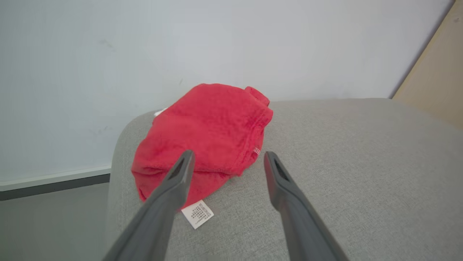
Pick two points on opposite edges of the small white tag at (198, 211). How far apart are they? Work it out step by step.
True size: about 2.5 cm
Opposite edges: (187, 219), (206, 206)
Size in pixels = sqrt((206 - 187)^2 + (219 - 206)^2) = 23 px
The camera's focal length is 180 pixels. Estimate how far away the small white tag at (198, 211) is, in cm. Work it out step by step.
Distance = focal length * true size / size in pixels = 180 * 2.5 / 23 = 19.6 cm
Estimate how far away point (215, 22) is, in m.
0.432
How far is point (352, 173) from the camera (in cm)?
25.8
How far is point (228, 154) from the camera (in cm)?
19.4
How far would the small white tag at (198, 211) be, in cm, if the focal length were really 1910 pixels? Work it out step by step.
Distance = focal length * true size / size in pixels = 1910 * 2.5 / 23 = 207.6 cm
